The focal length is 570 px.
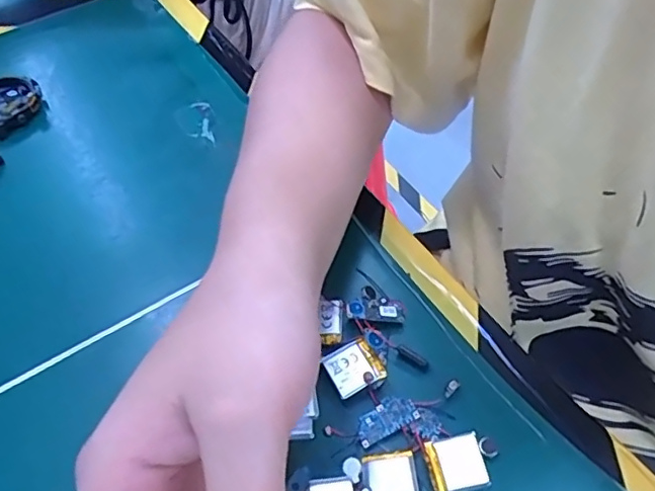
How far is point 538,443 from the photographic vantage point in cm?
24.9

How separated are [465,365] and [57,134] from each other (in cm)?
29.5

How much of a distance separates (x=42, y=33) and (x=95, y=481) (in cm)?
39.5

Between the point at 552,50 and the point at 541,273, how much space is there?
104mm

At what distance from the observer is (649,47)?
200 millimetres

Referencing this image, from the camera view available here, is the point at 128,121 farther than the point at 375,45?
Yes

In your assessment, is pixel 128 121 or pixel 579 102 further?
pixel 128 121

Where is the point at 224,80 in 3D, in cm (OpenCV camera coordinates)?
(-7.3, -11.6, 39.0)

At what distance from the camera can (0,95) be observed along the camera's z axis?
388mm

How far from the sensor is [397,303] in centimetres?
28.4

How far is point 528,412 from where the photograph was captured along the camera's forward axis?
25.5cm

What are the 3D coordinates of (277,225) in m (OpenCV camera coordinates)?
(-0.018, -0.008, 0.210)

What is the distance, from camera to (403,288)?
0.292 metres

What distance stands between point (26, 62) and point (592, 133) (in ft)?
1.271

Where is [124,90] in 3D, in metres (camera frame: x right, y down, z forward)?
(-0.142, -0.108, 0.388)

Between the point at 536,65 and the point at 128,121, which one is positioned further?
the point at 128,121

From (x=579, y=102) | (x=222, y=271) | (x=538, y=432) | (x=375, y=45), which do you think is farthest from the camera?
(x=375, y=45)

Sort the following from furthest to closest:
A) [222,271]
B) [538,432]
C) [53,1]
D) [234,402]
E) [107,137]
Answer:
1. [53,1]
2. [107,137]
3. [538,432]
4. [222,271]
5. [234,402]

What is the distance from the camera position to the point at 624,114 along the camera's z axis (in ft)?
0.712

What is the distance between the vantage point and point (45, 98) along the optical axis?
394mm

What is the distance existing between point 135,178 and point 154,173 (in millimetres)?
12

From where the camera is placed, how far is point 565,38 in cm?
21.9

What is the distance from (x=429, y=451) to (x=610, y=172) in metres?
0.138
